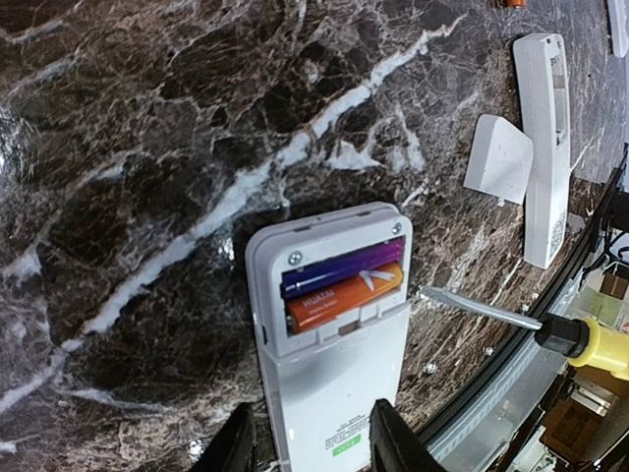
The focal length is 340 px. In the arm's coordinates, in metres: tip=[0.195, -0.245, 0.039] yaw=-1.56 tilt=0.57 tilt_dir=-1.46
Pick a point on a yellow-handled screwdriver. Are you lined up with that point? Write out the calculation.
Yellow-handled screwdriver: at (588, 343)
Where the gripper would land: (298, 397)
Gap right in the image ≈ 0.083 m
Gap up in the image ≈ 0.015 m
Image right, in the arm's axes = (cos(yaw), sin(yaw)) = (cos(-1.56), sin(-1.56)) = (0.011, -1.000)
Image up, in the arm's axes = (-sin(yaw), cos(yaw)) = (1.000, 0.011)
Move = gap right × image right + gap up × image up = 0.083 × (0.011, -1.000) + 0.015 × (1.000, 0.011) = (0.016, -0.083) m
New position = tip + move = (0.195, -0.245) + (0.016, -0.083) = (0.211, -0.328) m
Distance to move = √(0.016² + (-0.083)²) = 0.085 m
Lined up (within 0.02 m)? 0.085 ≥ 0.02, so no
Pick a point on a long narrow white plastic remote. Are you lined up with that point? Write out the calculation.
Long narrow white plastic remote: at (541, 53)
Where the gripper would land: (298, 397)
Gap right in the image ≈ 0.134 m
Gap up in the image ≈ 0.121 m
Image right, in the arm's axes = (cos(yaw), sin(yaw)) = (cos(-1.56), sin(-1.56)) = (0.011, -1.000)
Image up, in the arm's axes = (-sin(yaw), cos(yaw)) = (1.000, 0.011)
Move = gap right × image right + gap up × image up = 0.134 × (0.011, -1.000) + 0.121 × (1.000, 0.011) = (0.122, -0.133) m
New position = tip + move = (0.195, -0.245) + (0.122, -0.133) = (0.317, -0.378) m
Distance to move = √(0.122² + (-0.133)²) = 0.180 m
Lined up (within 0.02 m)? 0.180 ≥ 0.02, so no
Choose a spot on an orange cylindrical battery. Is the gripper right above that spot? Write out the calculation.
Orange cylindrical battery: at (311, 310)
Where the gripper would land: (298, 397)
Gap right in the image ≈ 0.006 m
Gap up in the image ≈ 0.032 m
Image right, in the arm's axes = (cos(yaw), sin(yaw)) = (cos(-1.56), sin(-1.56)) = (0.011, -1.000)
Image up, in the arm's axes = (-sin(yaw), cos(yaw)) = (1.000, 0.011)
Move = gap right × image right + gap up × image up = 0.006 × (0.011, -1.000) + 0.032 × (1.000, 0.011) = (0.032, -0.006) m
New position = tip + move = (0.195, -0.245) + (0.032, -0.006) = (0.227, -0.251) m
Distance to move = √(0.032² + (-0.006)²) = 0.033 m
Lined up (within 0.02 m)? 0.033 ≥ 0.02, so no
